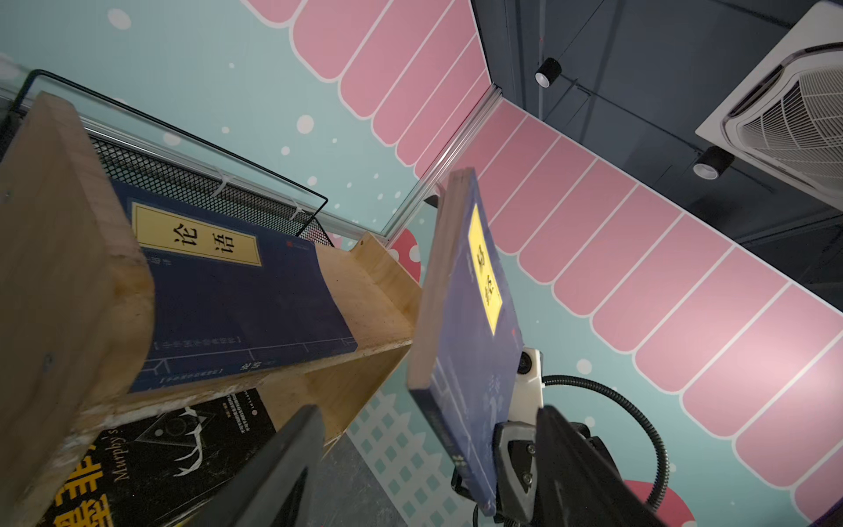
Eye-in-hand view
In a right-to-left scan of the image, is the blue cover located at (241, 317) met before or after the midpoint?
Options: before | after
after
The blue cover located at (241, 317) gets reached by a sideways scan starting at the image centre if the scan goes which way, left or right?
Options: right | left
left
